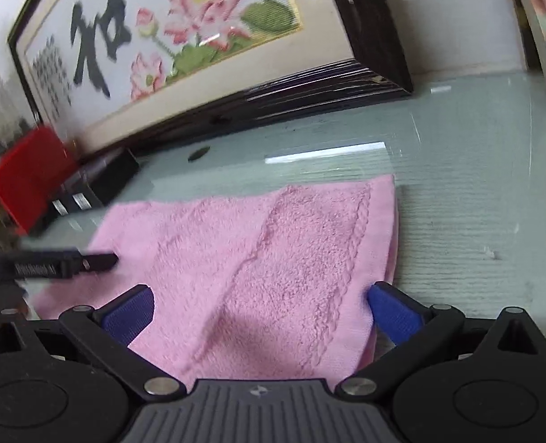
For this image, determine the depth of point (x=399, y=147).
Looks like 25.2 cm.
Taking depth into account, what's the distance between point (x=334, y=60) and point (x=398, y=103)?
About 8.1 cm.
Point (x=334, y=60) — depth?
32.1 cm.
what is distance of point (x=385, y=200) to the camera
18.2 cm.
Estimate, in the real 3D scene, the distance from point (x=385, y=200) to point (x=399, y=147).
The distance is about 9.3 cm.
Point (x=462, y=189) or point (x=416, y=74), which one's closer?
Point (x=462, y=189) is in front.
